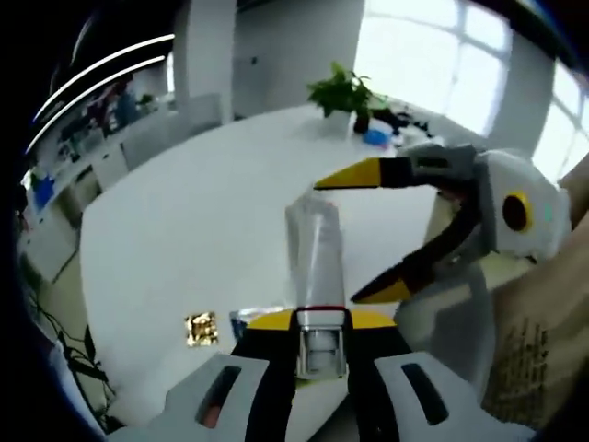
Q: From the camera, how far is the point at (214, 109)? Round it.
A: 145 cm
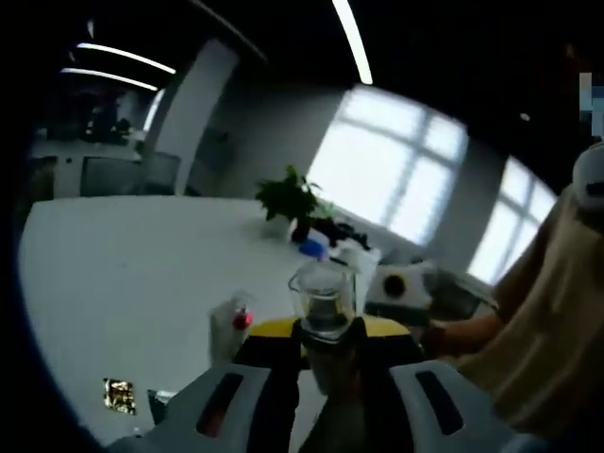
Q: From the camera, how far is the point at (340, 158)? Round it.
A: 230 cm
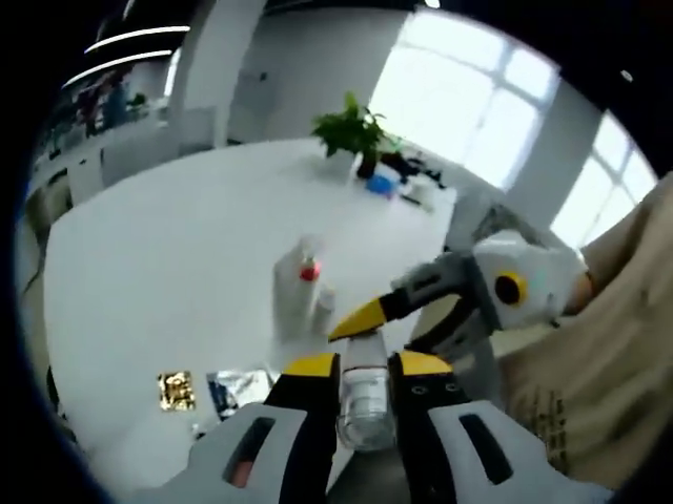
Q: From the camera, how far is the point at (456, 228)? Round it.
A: 226 cm
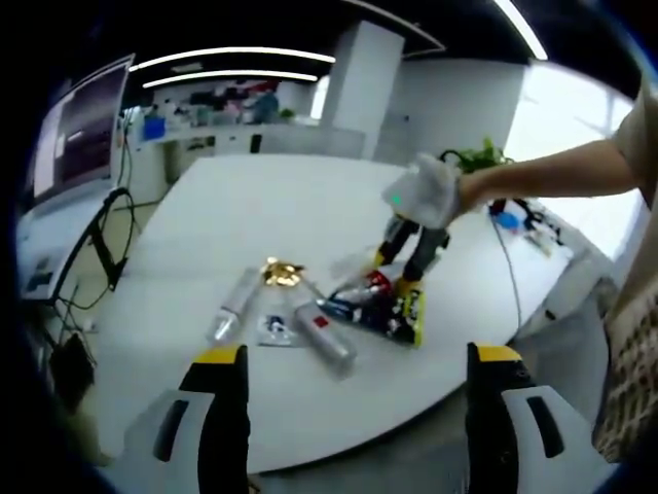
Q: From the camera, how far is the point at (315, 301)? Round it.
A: 29 cm
